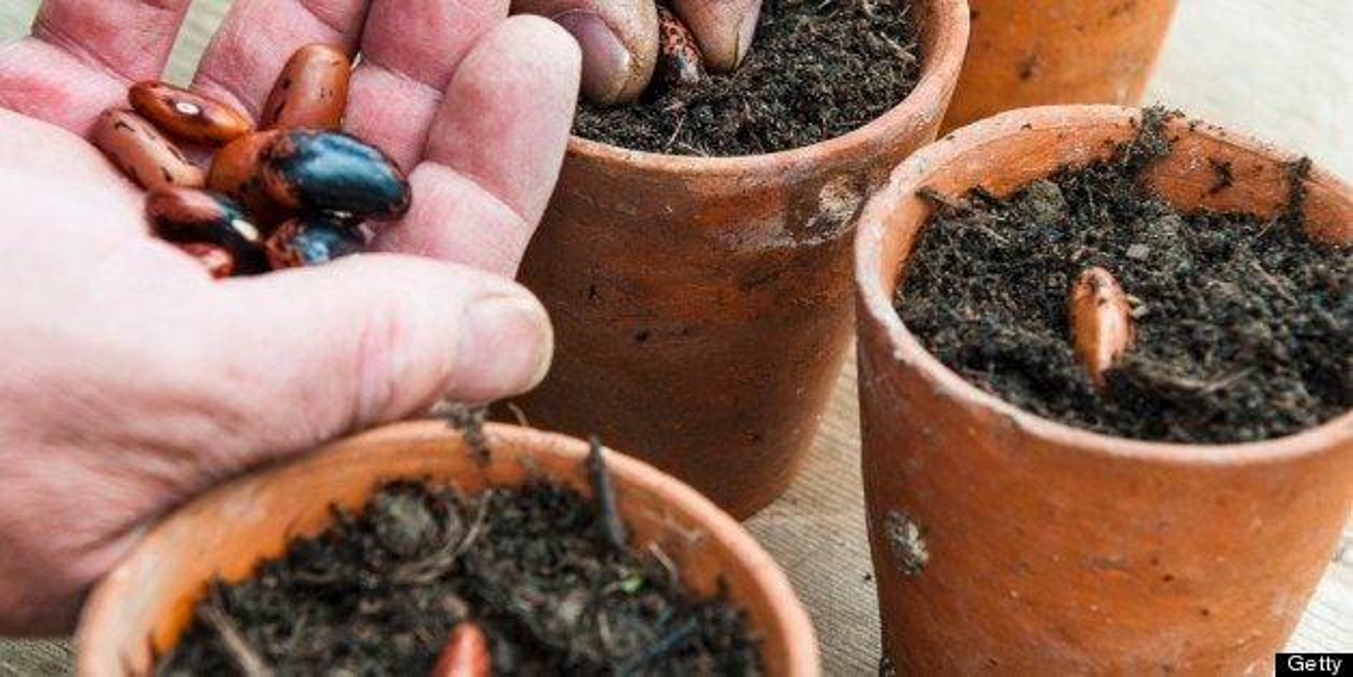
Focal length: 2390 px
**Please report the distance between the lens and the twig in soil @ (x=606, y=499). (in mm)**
Approx. 320 mm

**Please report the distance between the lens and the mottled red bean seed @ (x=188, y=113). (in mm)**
Approx. 384 mm

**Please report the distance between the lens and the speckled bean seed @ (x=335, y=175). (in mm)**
Approx. 356 mm

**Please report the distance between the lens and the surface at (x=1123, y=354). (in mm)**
Approx. 348 mm

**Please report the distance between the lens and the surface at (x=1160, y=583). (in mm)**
Approx. 338 mm

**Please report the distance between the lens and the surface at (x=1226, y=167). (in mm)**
Approx. 389 mm

